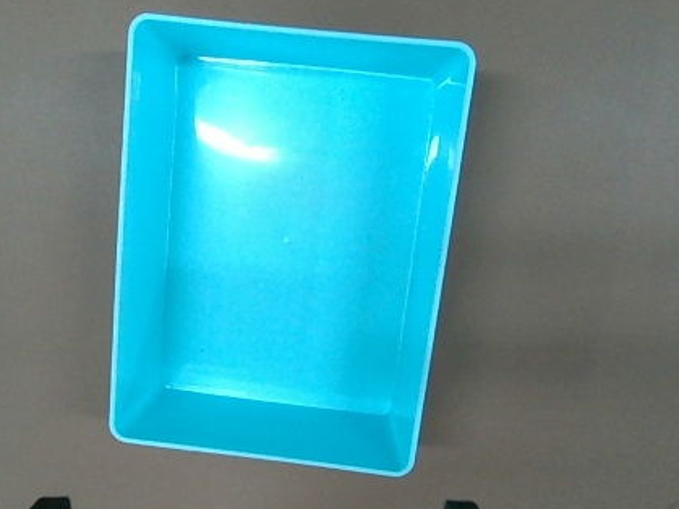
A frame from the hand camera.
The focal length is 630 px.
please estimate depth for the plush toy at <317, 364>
No plush toy visible.
From where this photo was taken, how far away is the point at <347, 365>?
57.2 centimeters.
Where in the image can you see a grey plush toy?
Not found.
